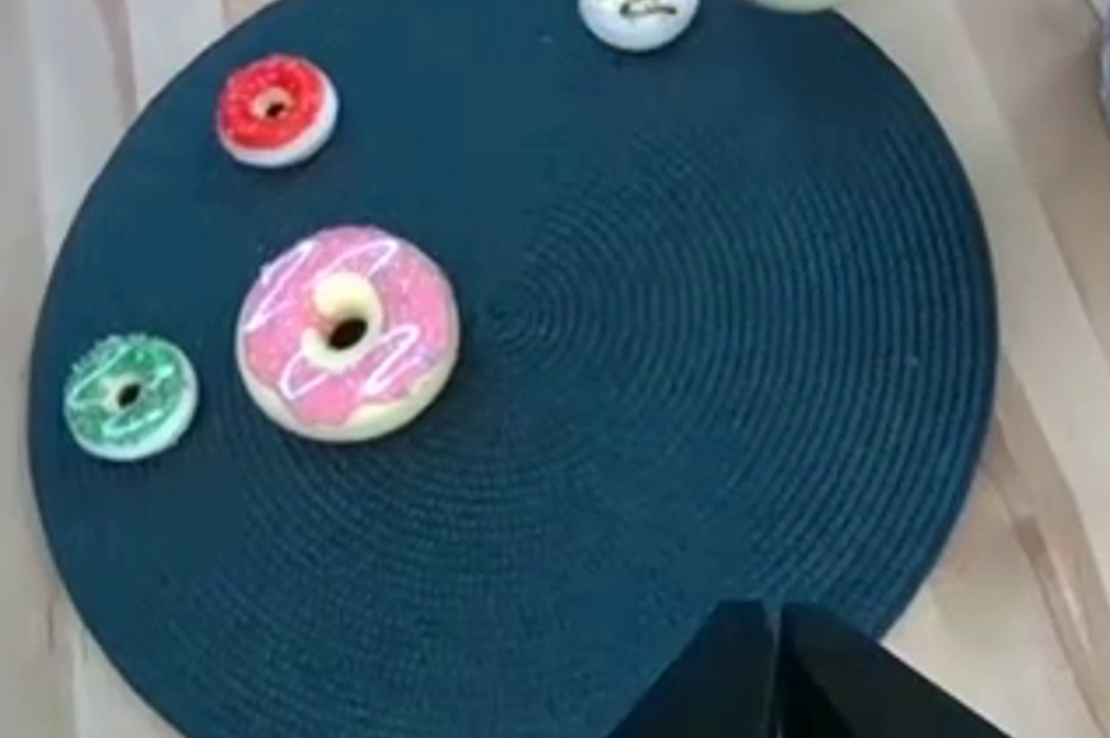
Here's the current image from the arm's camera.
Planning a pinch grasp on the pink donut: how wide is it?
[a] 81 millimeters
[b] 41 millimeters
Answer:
[a]
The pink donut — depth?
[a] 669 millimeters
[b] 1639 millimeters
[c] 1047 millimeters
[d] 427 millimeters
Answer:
[d]
